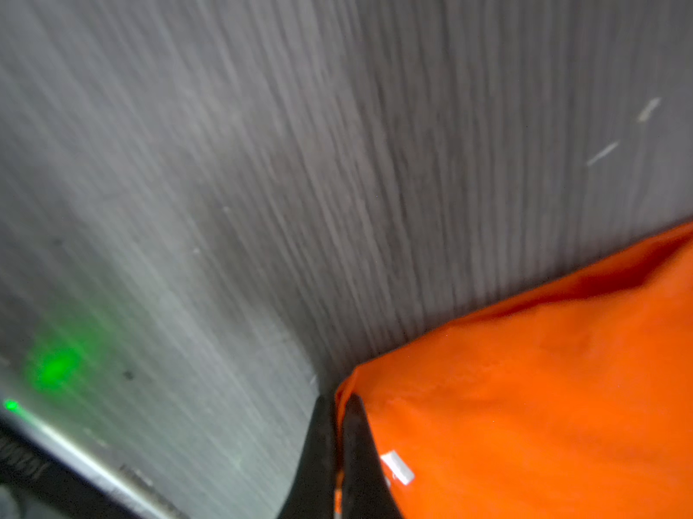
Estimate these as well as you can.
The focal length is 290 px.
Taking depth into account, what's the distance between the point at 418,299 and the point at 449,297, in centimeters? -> Approx. 0.9 centimeters
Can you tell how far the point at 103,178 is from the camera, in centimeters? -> Approx. 5.9 centimeters
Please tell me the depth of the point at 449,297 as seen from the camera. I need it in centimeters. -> Approx. 8.6 centimeters
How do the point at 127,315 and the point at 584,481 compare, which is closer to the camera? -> The point at 127,315
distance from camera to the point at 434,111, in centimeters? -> Approx. 6.1 centimeters
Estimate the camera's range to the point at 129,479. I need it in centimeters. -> Approx. 11.1 centimeters
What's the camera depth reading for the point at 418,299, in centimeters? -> Approx. 8.4 centimeters
